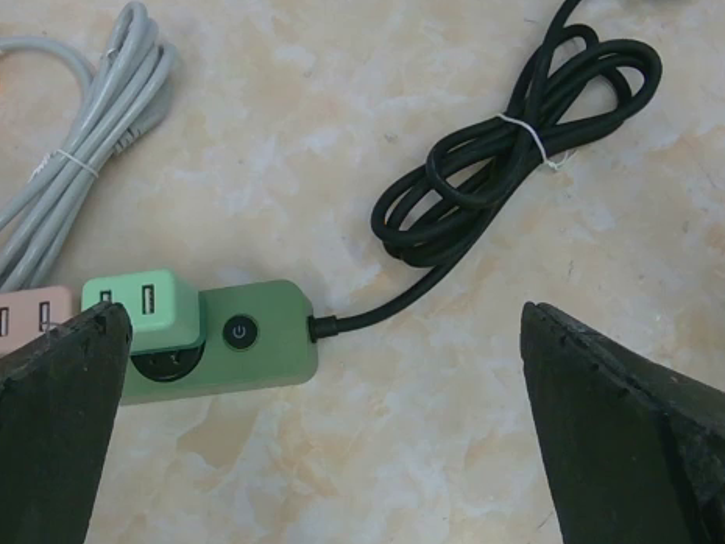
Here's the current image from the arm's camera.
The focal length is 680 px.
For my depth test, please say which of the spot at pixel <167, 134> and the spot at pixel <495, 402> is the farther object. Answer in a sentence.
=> Between the spot at pixel <167, 134> and the spot at pixel <495, 402>, the greater distance from the camera belongs to the spot at pixel <167, 134>.
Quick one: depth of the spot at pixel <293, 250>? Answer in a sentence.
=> The spot at pixel <293, 250> lies at roughly 35.0 centimeters from the camera.
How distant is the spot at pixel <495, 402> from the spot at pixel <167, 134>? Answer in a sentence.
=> From the spot at pixel <167, 134> to the spot at pixel <495, 402> it is 22.7 centimeters.
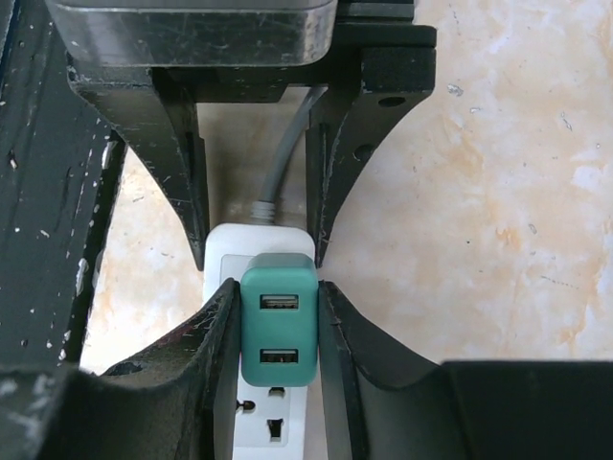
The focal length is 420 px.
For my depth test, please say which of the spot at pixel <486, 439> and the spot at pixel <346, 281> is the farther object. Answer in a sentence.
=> Between the spot at pixel <486, 439> and the spot at pixel <346, 281>, the greater distance from the camera belongs to the spot at pixel <346, 281>.
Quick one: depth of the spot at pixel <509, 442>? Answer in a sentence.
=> The spot at pixel <509, 442> lies at roughly 3.1 centimeters from the camera.
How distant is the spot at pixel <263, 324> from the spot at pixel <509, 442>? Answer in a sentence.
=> From the spot at pixel <509, 442> to the spot at pixel <263, 324> it is 10.5 centimeters.
